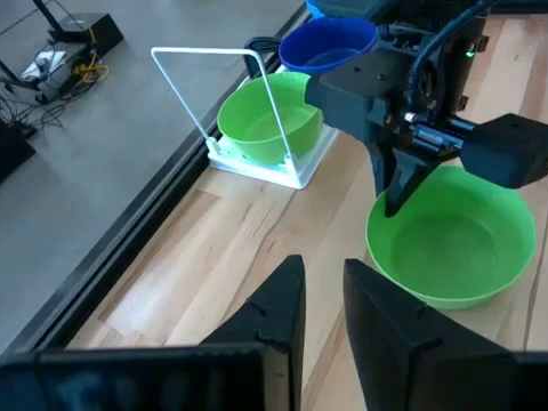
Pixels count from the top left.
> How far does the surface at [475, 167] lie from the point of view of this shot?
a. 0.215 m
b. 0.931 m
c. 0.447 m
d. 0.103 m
a
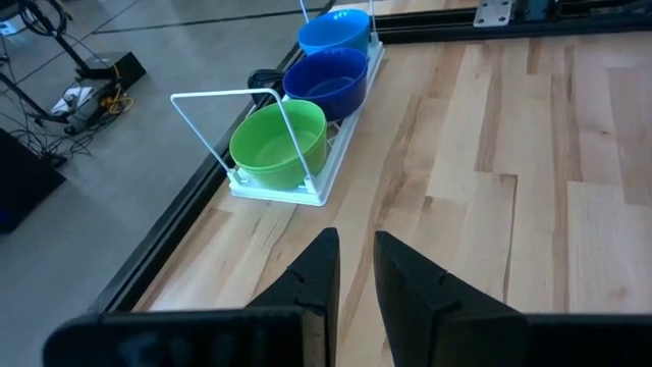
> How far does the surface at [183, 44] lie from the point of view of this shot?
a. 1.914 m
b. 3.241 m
b
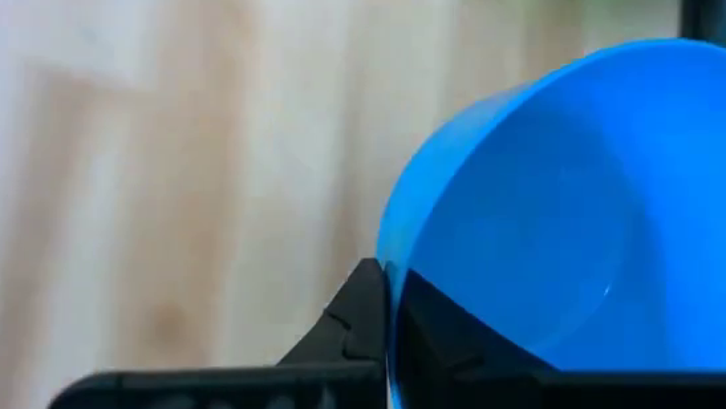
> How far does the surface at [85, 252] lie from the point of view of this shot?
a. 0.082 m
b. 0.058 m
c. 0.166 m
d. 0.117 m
c
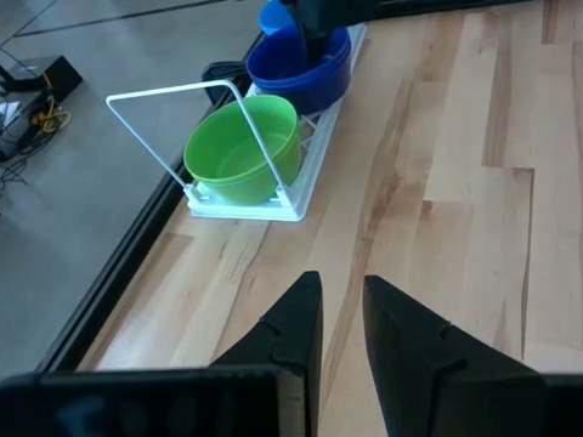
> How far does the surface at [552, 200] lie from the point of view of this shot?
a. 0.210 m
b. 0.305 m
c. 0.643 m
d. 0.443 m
b
